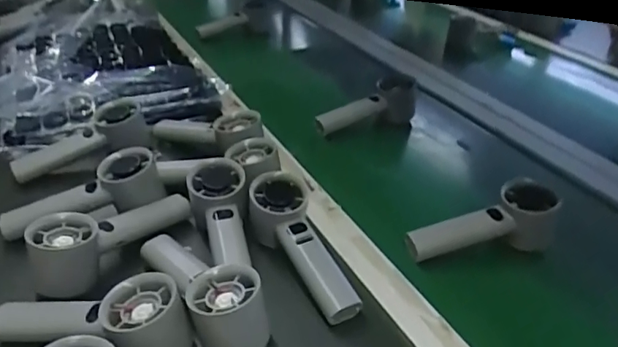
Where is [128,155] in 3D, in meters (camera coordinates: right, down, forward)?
(-0.192, -0.019, 0.551)

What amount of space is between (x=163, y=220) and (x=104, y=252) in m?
0.064

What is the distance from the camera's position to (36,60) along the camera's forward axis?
2.759 feet

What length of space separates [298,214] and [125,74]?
1.277 feet

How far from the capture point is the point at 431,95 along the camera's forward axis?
780 mm

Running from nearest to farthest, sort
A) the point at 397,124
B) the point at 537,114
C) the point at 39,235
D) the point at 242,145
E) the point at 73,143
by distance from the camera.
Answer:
the point at 39,235, the point at 242,145, the point at 73,143, the point at 397,124, the point at 537,114

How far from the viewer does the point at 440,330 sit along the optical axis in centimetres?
44.3

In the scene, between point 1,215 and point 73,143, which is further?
point 73,143

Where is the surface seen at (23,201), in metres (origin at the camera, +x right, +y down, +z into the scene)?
(-0.307, 0.030, 0.554)

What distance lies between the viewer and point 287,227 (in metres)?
0.484

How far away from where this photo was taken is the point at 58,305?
0.417 metres

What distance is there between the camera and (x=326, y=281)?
44.3 cm

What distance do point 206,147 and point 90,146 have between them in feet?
0.464

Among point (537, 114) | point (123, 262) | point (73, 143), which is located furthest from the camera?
point (537, 114)

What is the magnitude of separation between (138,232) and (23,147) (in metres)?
0.251

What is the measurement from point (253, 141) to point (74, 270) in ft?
0.749

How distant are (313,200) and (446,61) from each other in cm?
71.4

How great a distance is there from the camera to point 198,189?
1.668 ft

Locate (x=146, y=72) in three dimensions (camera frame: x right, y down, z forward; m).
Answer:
(-0.231, -0.144, 0.734)

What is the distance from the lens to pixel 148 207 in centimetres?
52.3

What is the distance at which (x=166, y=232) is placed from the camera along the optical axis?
0.506 metres

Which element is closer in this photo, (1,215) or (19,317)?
(19,317)
